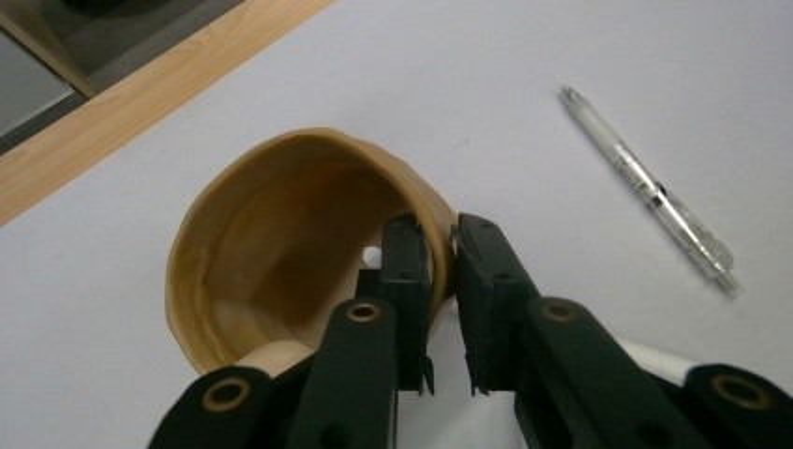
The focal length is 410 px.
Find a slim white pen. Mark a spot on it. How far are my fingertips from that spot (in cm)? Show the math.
Where the fingertips would meet: at (431, 251), depth ≈ 11.4 cm
Slim white pen: at (706, 249), depth ≈ 20.0 cm
Ahead = object depth − fingertip depth = 20.0 − 11.4 = 8.6 cm
Right of the fingertips ≈ 14.4 cm
Down from the fingertips ≈ 0.5 cm
Total distance = √(ahead² + right² + down²) = √(8.6² + 14.4² + 0.5²) = 16.8 cm
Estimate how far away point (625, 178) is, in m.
0.229
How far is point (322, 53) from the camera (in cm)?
30.5
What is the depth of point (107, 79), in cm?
127.6
